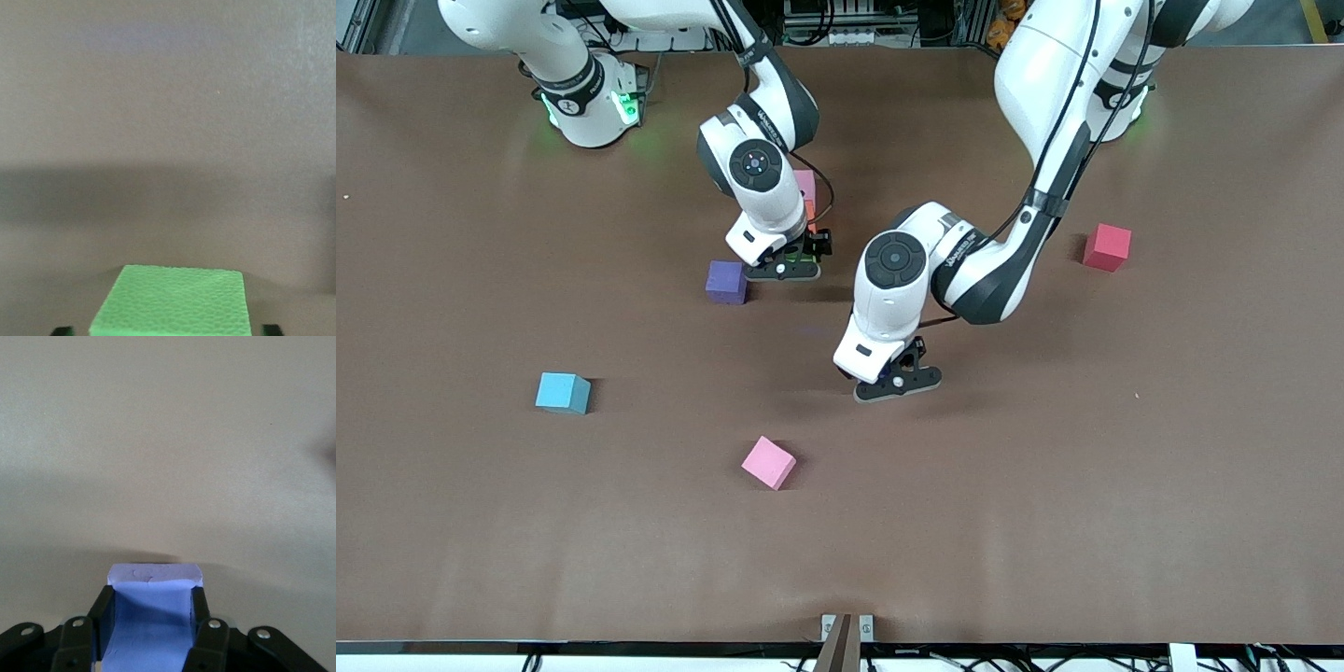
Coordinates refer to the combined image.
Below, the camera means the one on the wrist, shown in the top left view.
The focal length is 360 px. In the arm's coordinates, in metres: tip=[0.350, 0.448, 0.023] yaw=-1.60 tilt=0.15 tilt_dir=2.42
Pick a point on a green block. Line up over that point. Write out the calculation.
Green block: at (170, 335)
Going straight down, the gripper lands at: (168, 333)
Error right in the image: about 0.005 m
Error up in the image: about 0.021 m
Image right, in the arm's axes = (cos(yaw), sin(yaw)) = (cos(-1.60), sin(-1.60)) = (-0.029, -1.000)
Image up, in the arm's axes = (-sin(yaw), cos(yaw)) = (1.000, -0.029)
Move = error right * image right + error up * image up = 0.005 * (-0.029, -1.000) + 0.021 * (1.000, -0.029) = (0.021, -0.006) m
Target = tip + move = (0.350, 0.448) + (0.021, -0.006) = (0.371, 0.442) m
Length of the move = sqrt(0.021^2 + (-0.006)^2) = 0.022 m
Lined up already (within 0.02 m)? 0.022 >= 0.02, so no
